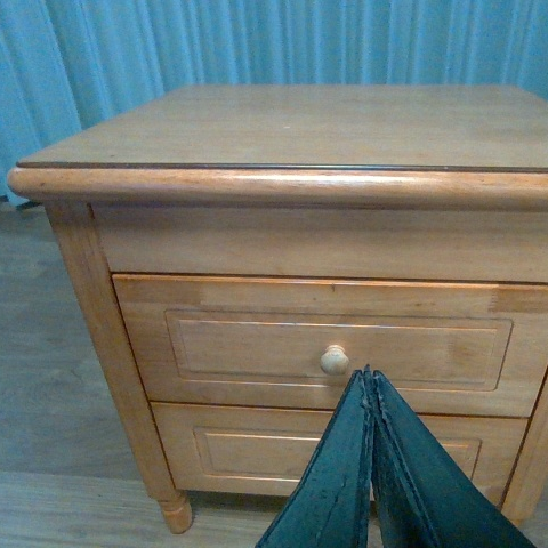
the drawer @ 464,348 left/right of gripper: right
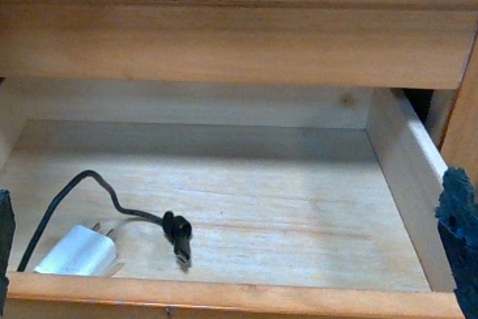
the drawer @ 344,162 left/right of gripper: right
